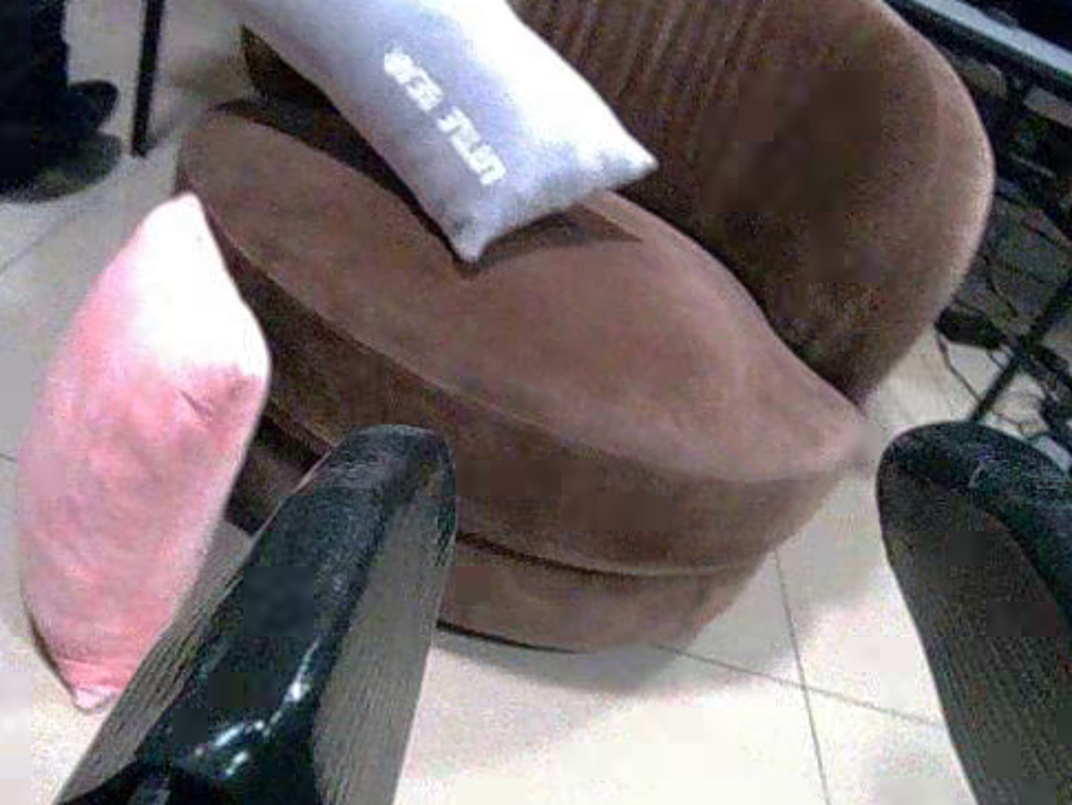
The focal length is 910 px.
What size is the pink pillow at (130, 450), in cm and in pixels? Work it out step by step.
True size ≈ 36.7 cm
Opposite edges: (51, 653), (213, 242)
Apparent size = √((213 − 51)² + (653 − 242)²) = 442 px
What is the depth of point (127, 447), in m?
0.657
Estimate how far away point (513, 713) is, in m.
0.907
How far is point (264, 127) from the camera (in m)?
0.895
